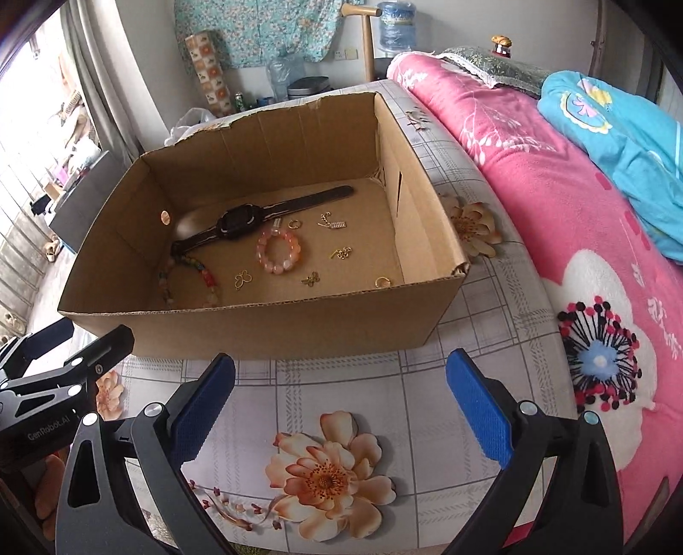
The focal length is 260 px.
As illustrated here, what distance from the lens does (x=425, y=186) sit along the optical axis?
5.20 inches

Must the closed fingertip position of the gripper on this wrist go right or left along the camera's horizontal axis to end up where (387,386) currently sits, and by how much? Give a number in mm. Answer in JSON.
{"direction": "right", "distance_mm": 36}

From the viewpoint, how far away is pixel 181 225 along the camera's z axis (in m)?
0.313

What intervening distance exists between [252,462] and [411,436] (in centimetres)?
12.6

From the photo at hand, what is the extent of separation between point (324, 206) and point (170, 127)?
177.4 centimetres

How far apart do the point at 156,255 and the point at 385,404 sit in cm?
31.4

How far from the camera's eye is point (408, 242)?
195 millimetres

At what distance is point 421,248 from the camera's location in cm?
15.7

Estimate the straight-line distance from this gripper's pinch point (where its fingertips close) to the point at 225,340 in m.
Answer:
0.076

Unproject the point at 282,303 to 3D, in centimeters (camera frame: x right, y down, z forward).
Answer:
(-2.3, 0.9, 10.6)

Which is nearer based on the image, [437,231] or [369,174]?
[437,231]

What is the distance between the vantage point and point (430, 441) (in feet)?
0.523

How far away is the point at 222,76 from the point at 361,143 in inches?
75.99

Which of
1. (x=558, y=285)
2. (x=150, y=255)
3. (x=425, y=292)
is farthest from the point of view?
(x=150, y=255)

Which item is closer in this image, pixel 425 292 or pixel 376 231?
pixel 425 292

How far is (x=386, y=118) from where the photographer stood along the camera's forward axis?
0.192 m

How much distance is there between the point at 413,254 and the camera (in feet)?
0.596

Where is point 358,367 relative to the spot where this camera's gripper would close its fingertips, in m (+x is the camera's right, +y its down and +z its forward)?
(0.015, 0.031, 0.069)

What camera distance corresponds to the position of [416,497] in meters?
0.138

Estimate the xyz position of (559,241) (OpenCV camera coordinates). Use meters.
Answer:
(0.230, -0.042, 0.198)

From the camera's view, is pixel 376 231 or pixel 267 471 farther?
pixel 376 231

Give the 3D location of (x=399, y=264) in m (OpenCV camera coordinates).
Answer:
(0.057, -0.016, 0.239)

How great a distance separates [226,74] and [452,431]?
231.7 centimetres

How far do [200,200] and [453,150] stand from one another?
355mm

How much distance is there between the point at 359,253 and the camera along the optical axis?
0.250 m

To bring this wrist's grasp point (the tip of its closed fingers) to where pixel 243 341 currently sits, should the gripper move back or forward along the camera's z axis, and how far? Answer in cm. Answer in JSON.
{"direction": "forward", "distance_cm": 2.4}

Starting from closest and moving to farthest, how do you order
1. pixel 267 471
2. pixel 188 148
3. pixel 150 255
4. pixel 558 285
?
pixel 267 471
pixel 558 285
pixel 188 148
pixel 150 255
